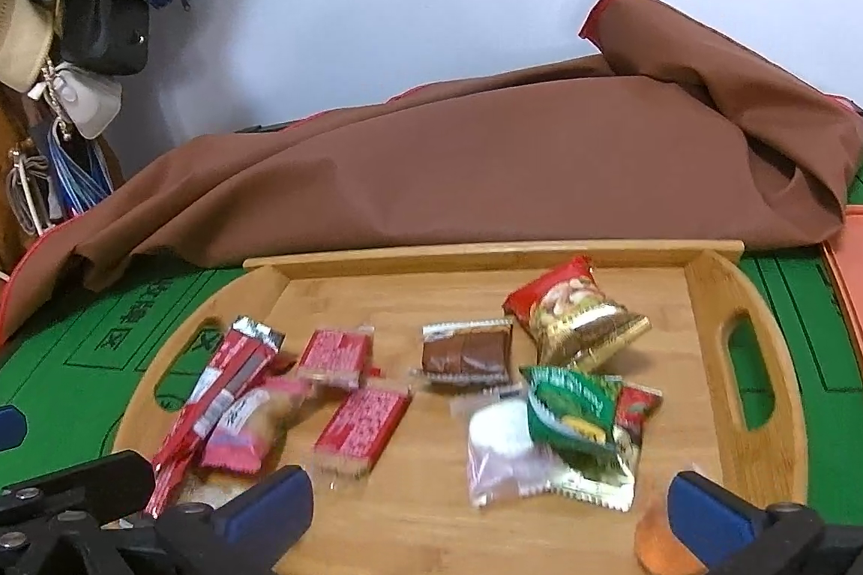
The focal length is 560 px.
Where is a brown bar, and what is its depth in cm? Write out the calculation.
Pixel: (467, 354)
Edges: (422, 353), (510, 353)
Span in pixels = 510 − 422 = 88 px
Actual span ≈ 4.8 cm
Depth = focal length × actual span / span in pixels = 560 × 4.8 / 88 = 30.5 cm
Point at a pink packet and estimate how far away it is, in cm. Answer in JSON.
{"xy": [246, 426], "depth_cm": 26.6}
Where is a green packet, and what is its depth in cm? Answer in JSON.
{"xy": [572, 414], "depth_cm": 22.6}
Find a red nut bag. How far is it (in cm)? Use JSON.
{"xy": [572, 309], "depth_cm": 28.6}
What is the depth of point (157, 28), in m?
0.849
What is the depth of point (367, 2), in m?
0.791
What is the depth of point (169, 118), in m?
0.986
